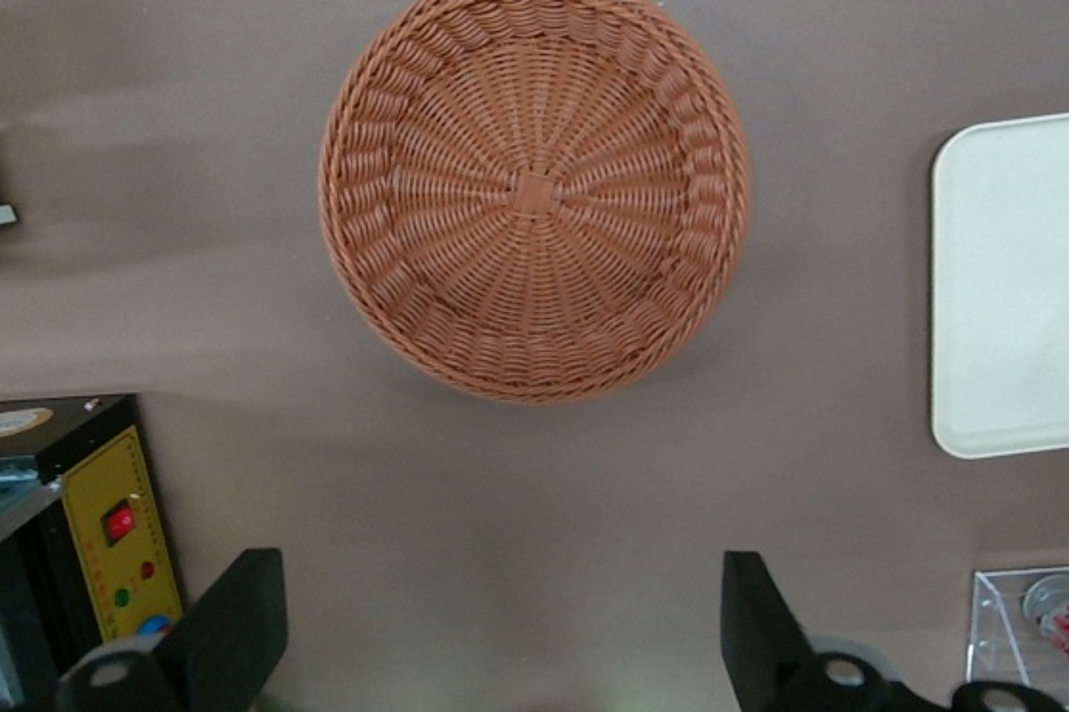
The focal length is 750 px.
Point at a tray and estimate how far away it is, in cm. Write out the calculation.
Pixel: (1043, 198)
Endpoints: (1051, 117), (1051, 448)
Size in pixels = 448 - 117 = 331 px
True size ~ 26.5 cm
Distance from the camera = focal length * true size / size in pixels = 750 * 26.5 / 331 = 60.0 cm
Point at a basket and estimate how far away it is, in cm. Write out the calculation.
Pixel: (535, 146)
Endpoints: (320, 184), (748, 184)
Size in pixels = 748 - 320 = 428 px
True size ~ 29.0 cm
Distance from the camera = focal length * true size / size in pixels = 750 * 29.0 / 428 = 50.8 cm
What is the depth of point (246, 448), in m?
0.622
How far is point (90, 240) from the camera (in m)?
0.575
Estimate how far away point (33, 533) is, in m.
0.497
